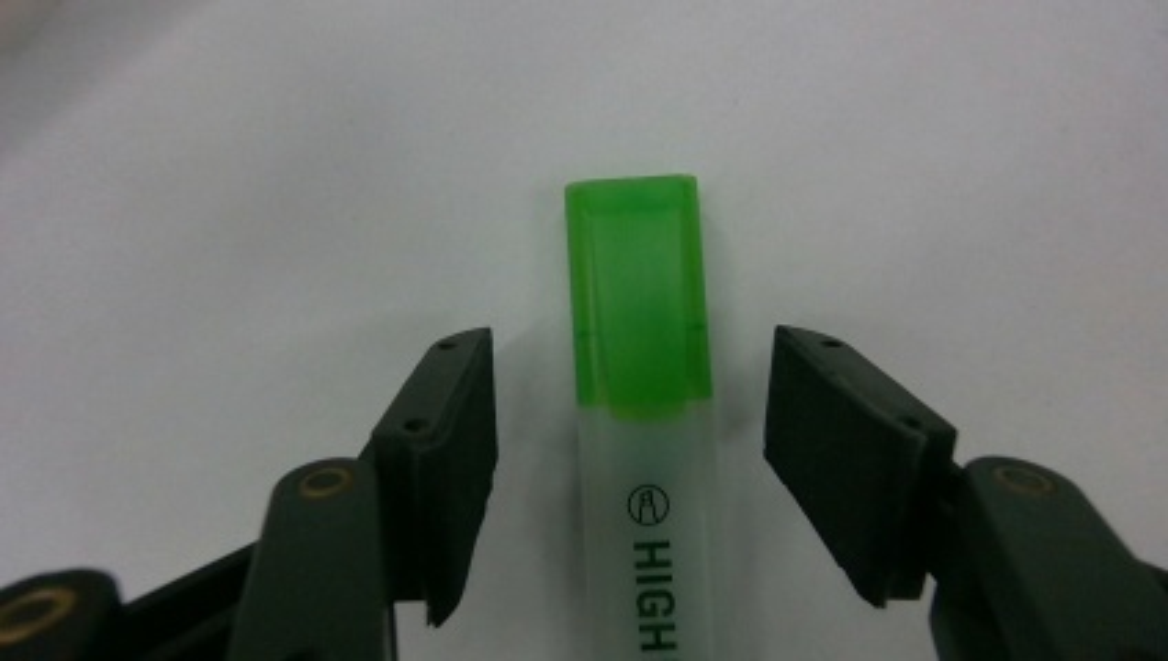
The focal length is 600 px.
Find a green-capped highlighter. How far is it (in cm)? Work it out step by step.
Position in the image: (634, 232)
Endpoints: (581, 424), (710, 417)
Size in pixels = √((710 - 581)² + (424 - 417)²) = 129 px
Real size ≈ 2.4 cm
Distance from the camera = focal length · real size / size in pixels = 600 · 2.4 / 129 = 11.2 cm
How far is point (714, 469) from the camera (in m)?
0.116
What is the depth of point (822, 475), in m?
0.082
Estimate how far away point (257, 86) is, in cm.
11.9
